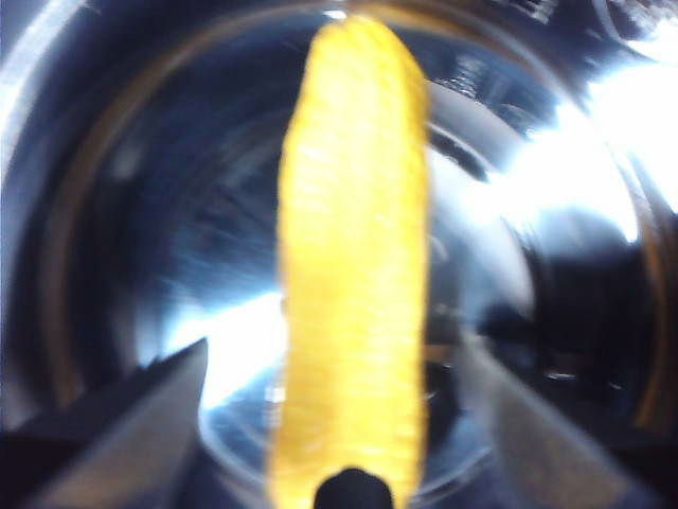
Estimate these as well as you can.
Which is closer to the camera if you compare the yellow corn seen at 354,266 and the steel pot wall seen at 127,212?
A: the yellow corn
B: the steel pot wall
A
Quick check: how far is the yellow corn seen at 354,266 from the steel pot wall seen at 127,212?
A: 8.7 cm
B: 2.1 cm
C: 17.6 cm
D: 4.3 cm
A
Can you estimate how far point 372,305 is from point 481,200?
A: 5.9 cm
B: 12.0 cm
A
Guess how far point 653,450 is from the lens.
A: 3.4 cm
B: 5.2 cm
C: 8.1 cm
C
